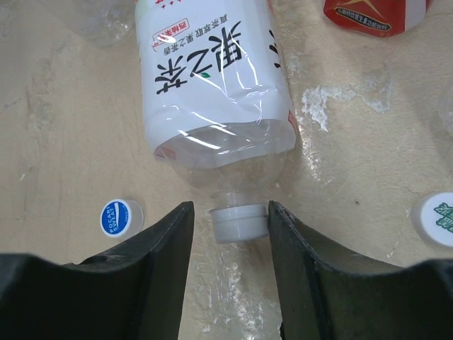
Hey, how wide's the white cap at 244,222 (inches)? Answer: 0.7 in
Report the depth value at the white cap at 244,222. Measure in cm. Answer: 13.5 cm
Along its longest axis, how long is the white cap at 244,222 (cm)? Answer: 2.7 cm
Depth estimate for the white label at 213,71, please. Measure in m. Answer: 0.135 m
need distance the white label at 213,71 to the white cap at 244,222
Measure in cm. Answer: 7.5 cm
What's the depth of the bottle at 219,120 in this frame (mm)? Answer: 130 mm
